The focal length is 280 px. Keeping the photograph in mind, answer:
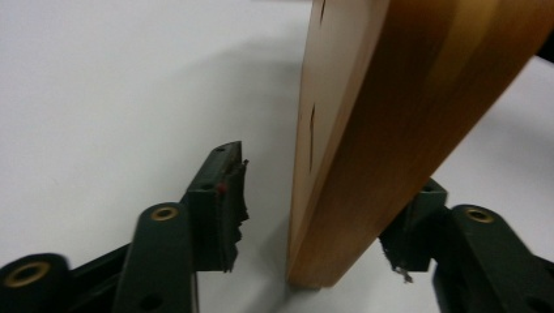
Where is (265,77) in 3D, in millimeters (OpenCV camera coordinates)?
(-8, -58, 208)

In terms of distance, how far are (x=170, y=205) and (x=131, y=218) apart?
2.69 inches

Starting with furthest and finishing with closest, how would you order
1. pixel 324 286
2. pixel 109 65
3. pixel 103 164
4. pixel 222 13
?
pixel 222 13, pixel 109 65, pixel 103 164, pixel 324 286

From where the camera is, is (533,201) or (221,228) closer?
(221,228)

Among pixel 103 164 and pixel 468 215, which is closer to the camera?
pixel 468 215

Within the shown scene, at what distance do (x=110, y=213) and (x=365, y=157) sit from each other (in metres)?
0.119

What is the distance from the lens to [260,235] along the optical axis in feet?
0.430

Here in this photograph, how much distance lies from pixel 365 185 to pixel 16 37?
0.250m

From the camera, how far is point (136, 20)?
8.94 inches

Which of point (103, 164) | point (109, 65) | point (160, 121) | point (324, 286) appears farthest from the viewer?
point (109, 65)

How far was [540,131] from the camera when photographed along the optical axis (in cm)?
22.2

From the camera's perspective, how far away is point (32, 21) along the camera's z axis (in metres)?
0.204

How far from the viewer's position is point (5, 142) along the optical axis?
13.9 centimetres

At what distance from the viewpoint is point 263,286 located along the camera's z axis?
0.117m

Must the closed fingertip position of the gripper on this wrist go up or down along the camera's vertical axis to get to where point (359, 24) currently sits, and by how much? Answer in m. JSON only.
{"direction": "up", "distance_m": 0.024}

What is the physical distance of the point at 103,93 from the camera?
0.562ft

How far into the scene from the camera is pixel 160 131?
0.524ft

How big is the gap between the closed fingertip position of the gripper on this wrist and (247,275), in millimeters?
54

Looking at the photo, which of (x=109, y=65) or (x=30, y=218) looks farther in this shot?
(x=109, y=65)

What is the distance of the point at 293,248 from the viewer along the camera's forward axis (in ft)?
0.303

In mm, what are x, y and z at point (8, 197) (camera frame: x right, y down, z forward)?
(-117, 18, 123)

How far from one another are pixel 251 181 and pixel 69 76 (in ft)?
0.442

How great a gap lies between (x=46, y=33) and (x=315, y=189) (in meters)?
0.237

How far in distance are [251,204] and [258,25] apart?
0.182 metres

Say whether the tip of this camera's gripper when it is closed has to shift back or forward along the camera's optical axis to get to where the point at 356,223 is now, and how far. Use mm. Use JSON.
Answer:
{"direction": "back", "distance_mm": 40}

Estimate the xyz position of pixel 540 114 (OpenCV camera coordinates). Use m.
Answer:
(0.223, -0.036, 0.238)

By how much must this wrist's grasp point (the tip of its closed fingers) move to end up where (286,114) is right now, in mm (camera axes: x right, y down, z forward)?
(-4, -30, 75)
